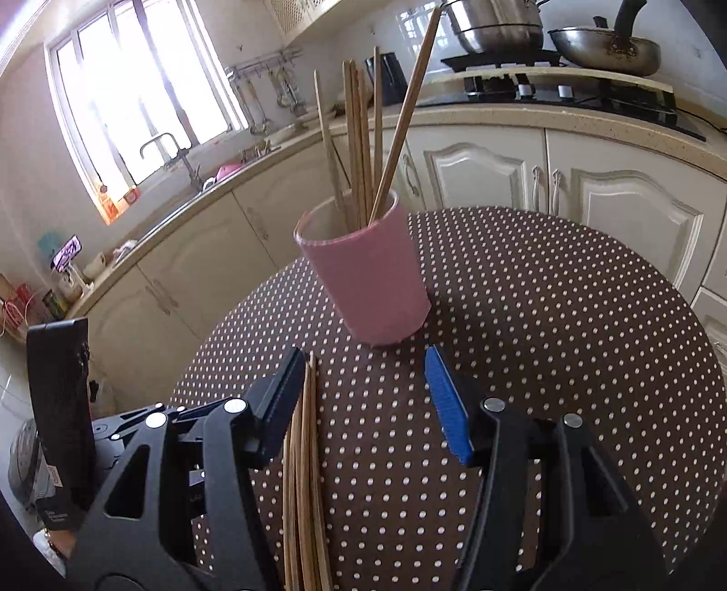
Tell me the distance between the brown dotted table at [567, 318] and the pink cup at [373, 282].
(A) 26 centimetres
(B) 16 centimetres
(B) 16 centimetres
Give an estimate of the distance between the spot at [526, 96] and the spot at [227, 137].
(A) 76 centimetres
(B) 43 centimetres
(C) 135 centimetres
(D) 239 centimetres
(C) 135 centimetres
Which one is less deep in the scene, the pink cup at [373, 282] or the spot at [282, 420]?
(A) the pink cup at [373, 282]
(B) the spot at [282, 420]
(B) the spot at [282, 420]
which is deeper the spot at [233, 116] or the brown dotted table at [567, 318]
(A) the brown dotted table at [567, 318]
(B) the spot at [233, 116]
(B) the spot at [233, 116]
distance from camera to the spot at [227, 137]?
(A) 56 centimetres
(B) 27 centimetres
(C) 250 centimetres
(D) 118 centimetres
(D) 118 centimetres
